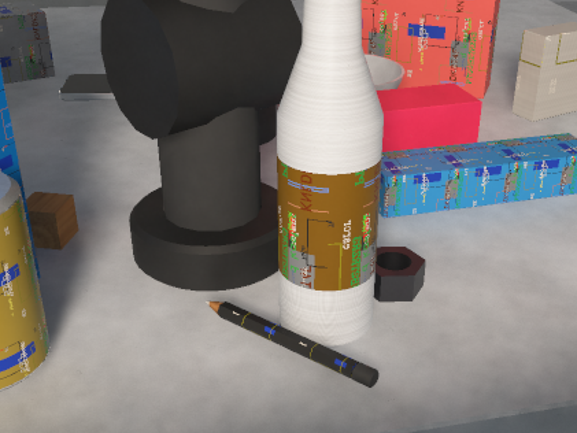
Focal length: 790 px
I want to know how far the point at (507,330) is from the camera.
a. 0.490 m
b. 2.087 m
c. 1.011 m
a. 0.490 m
Camera distance of the block at (52,219)?
a. 0.573 m
b. 1.529 m
c. 0.936 m
d. 2.497 m
a. 0.573 m
Where along the depth axis is the nut at (398,280), counting from the camera?
a. 1.104 m
b. 0.512 m
c. 0.110 m
d. 0.238 m
b. 0.512 m
For the log: distance between the pencil at (296,343) and the nut at (398,280)?
a. 0.088 m
b. 0.057 m
c. 0.135 m
a. 0.088 m
Figure out whether the point at (514,52) or the pencil at (296,343) is nearer the camera.
a. the point at (514,52)
b. the pencil at (296,343)
b. the pencil at (296,343)
farther from camera: the point at (328,254) or the point at (431,171)?
a. the point at (431,171)
b. the point at (328,254)
a. the point at (431,171)
What's farther from the viewpoint: the point at (255,189) or the point at (330,304)?
a. the point at (255,189)
b. the point at (330,304)
a. the point at (255,189)
